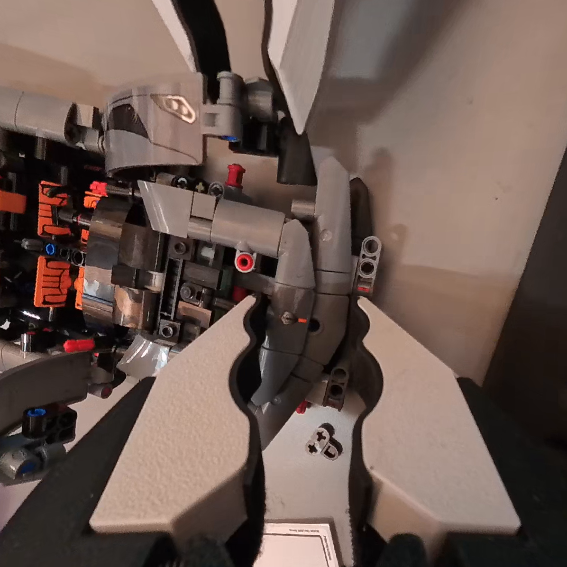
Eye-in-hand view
- Measure how far the point at (x=260, y=129) and the point at (x=361, y=212) are from each other. (Unit: cm) No need to be exact. Answer in JSON.
- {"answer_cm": 5}
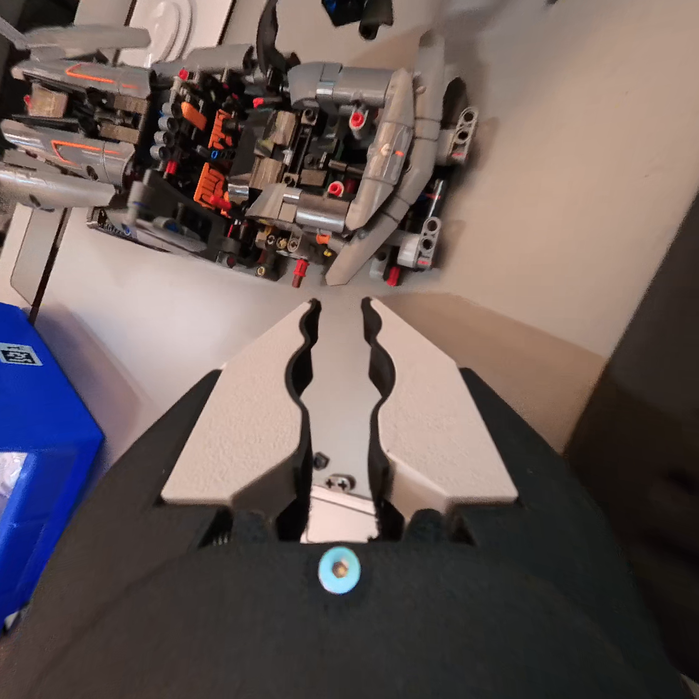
- Measure how far the point at (x=73, y=551) and the point at (x=412, y=283) are from each other. (Unit: cm) No need to be exact. Answer in JSON.
- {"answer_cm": 15}
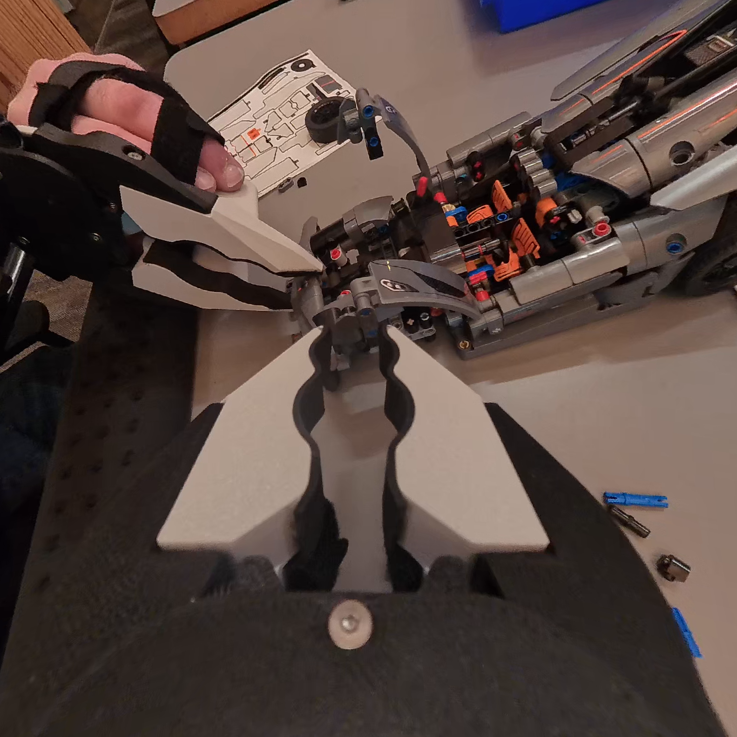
- Measure how far the point at (x=444, y=382) and the point at (x=637, y=320) are from each other. (Unit: cm) No need to be exact. Answer in JSON.
- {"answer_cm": 17}
